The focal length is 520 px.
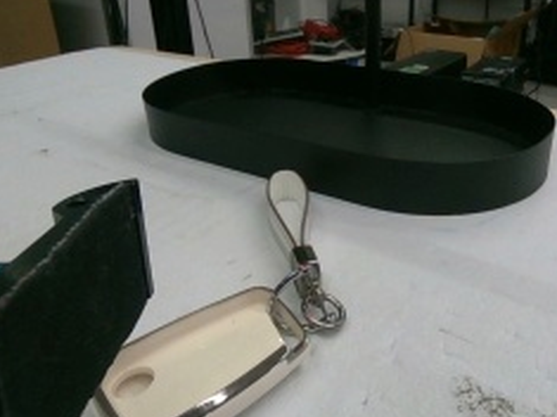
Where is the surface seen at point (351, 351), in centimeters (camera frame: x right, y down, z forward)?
(2.6, 5.0, 18.1)

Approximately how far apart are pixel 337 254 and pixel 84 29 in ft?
7.32

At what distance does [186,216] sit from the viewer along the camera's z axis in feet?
0.91

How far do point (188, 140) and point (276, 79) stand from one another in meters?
0.15

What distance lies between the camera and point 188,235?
10.21 inches

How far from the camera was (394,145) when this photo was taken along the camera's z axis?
338mm

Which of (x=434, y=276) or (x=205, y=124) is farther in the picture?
(x=205, y=124)

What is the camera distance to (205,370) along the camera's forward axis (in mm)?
177

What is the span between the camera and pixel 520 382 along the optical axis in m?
0.16

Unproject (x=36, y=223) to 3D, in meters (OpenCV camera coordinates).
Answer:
(-0.125, 0.008, 0.283)

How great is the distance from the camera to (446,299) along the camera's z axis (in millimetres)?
201

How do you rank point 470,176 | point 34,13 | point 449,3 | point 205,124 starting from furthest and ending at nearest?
point 449,3 → point 34,13 → point 205,124 → point 470,176

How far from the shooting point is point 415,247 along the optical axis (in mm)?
235

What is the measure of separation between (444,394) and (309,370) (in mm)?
45

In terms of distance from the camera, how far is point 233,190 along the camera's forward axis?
0.30 m

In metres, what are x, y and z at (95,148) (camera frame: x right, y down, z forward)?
(-0.127, -0.043, 0.373)

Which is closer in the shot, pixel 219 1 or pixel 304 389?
pixel 304 389

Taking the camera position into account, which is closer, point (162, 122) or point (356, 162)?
point (356, 162)

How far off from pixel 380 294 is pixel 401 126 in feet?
0.64

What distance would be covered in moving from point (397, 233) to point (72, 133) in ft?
0.89

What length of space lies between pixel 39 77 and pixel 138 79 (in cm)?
12.4

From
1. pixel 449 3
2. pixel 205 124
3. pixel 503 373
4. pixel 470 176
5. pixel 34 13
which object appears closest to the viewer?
pixel 503 373

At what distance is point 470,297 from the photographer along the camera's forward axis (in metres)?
0.20
